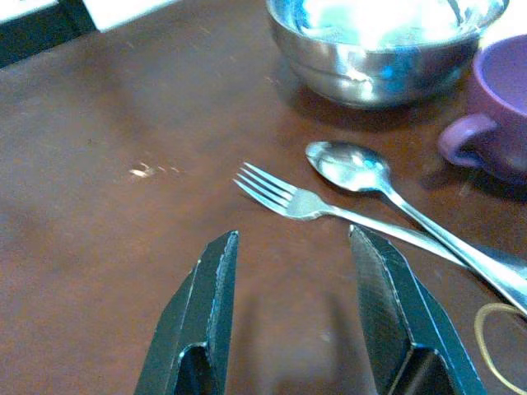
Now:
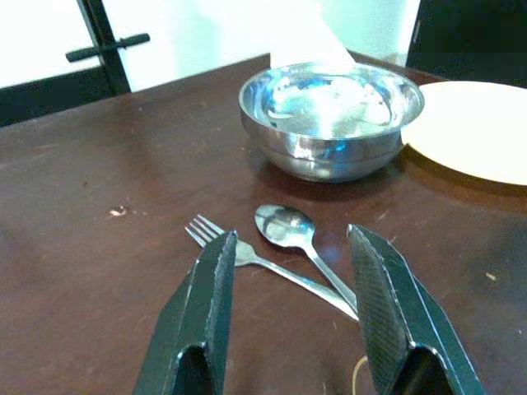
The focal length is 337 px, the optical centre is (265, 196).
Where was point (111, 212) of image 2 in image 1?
[133, 172]
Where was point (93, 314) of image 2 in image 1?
[149, 297]
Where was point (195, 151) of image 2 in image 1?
[212, 87]
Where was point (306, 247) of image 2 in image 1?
[382, 187]
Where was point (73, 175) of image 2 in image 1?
[73, 133]
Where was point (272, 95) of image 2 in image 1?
[304, 4]
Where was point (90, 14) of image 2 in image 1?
out of view
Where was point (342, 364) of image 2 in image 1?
[461, 319]
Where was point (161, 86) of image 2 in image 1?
[147, 14]
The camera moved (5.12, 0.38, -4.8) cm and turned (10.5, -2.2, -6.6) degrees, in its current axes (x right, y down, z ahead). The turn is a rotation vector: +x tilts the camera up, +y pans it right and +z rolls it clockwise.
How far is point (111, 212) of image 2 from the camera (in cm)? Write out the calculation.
Same point in image 1: (133, 172)
Lens distortion: small
Without the rotation = (133, 172) rotated by (-10.5, 2.2, 6.6) degrees = (148, 220)
Parallax in x = 148 − 111 = 37 px
Pixels from centre = 148 − 265 = -117 px
Depth = (focal length × move right − pixels from centre × move ahead) / parallax = (337 × 5.12 − (-117) × (-4.8)) / 37 = (1725.44 − 561.6) / 37 = 1163.84 / 37 = 31.5 cm
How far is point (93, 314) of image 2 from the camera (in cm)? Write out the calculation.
Same point in image 1: (149, 297)
Lens distortion: small
Without the rotation = (149, 297) rotated by (-10.5, 2.2, 6.6) degrees = (140, 352)
Parallax in x = 140 − 93 = 47 px
Pixels from centre = 140 − 265 = -125 px
Depth = (focal length × move right − pixels from centre × move ahead) / parallax = (337 × 5.12 − (-125) × (-4.8)) / 47 = (1725.44 − 600) / 47 = 1125.44 / 47 = 23.9 cm
